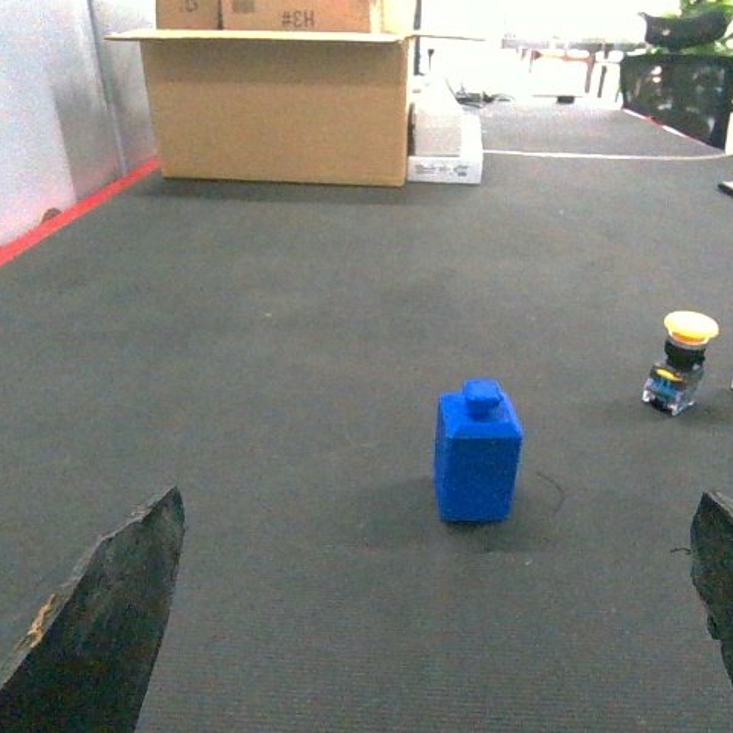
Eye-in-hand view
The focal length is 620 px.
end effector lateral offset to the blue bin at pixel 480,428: right 49mm
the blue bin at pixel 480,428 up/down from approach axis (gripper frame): down 139mm
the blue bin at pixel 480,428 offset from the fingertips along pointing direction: 225mm
